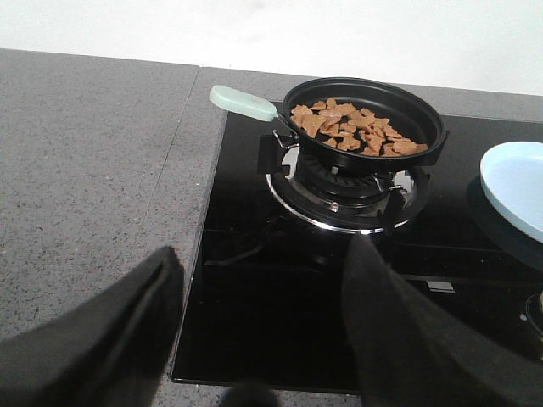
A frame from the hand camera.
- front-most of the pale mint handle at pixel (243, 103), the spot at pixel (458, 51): The pale mint handle at pixel (243, 103).
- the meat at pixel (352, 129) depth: 43.1 cm.
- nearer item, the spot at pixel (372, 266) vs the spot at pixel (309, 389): The spot at pixel (372, 266).
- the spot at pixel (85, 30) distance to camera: 65.5 cm.
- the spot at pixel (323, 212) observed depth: 41.4 cm.
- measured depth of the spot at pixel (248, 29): 64.6 cm.
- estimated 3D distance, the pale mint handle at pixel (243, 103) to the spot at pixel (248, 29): 32.2 cm.
